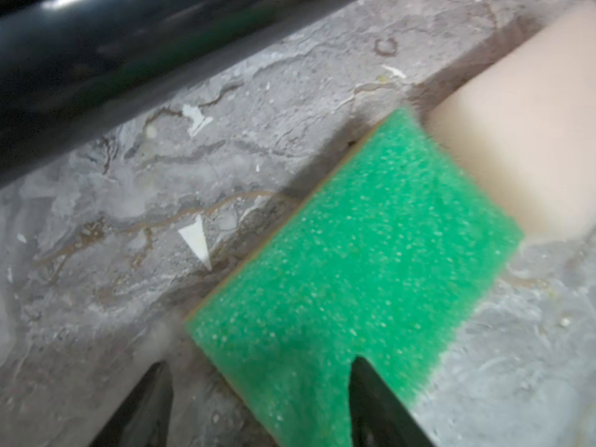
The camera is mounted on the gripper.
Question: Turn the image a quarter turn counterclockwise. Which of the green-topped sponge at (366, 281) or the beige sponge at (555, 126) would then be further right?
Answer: the green-topped sponge

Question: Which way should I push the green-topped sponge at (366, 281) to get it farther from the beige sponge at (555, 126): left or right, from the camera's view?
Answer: left

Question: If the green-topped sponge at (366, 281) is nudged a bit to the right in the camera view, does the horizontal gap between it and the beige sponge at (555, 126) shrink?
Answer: yes

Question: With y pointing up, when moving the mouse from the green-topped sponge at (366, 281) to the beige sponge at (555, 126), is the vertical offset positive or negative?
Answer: positive

